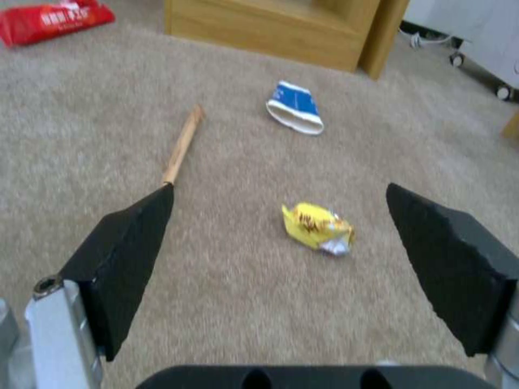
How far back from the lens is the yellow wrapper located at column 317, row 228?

Approximately 35.1 cm.

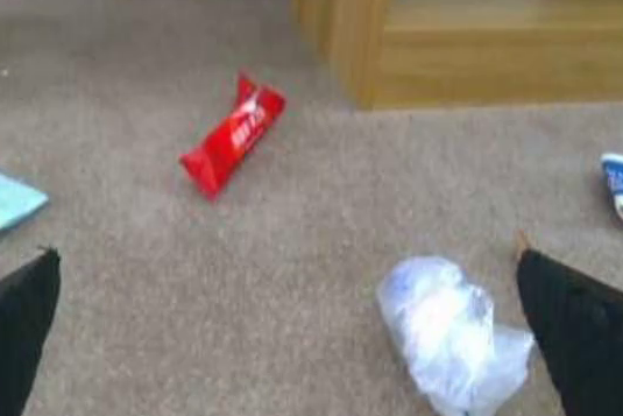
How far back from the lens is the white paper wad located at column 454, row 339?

Approximately 40.5 cm.

